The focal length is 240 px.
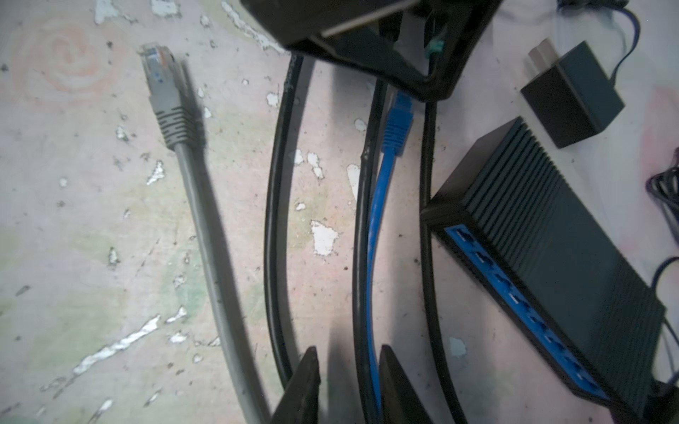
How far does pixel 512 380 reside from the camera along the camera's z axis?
141 millimetres

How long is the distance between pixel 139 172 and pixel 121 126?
0.02 metres

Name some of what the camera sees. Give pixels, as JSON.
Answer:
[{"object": "black cable", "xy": [358, 227]}, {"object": "blue cable", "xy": [380, 191]}]

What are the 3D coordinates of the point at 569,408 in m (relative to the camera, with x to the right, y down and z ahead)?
(0.140, 0.109, 0.149)

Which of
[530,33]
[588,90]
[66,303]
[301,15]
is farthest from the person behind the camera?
[530,33]

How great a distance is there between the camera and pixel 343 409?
0.12m

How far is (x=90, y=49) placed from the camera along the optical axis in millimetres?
107

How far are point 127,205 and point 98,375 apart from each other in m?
0.07

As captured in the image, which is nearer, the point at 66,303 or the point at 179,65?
the point at 66,303

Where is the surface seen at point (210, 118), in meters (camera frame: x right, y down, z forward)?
(-0.066, -0.047, 0.116)

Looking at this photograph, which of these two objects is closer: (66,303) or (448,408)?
(66,303)

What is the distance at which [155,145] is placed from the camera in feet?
0.36

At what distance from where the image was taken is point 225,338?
101 millimetres

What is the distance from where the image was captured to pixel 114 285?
10.0 centimetres

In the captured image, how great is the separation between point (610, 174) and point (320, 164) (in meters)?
0.22

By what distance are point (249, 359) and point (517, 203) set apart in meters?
0.14

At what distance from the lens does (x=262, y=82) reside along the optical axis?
12.4 cm

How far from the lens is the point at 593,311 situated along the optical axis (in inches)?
4.77
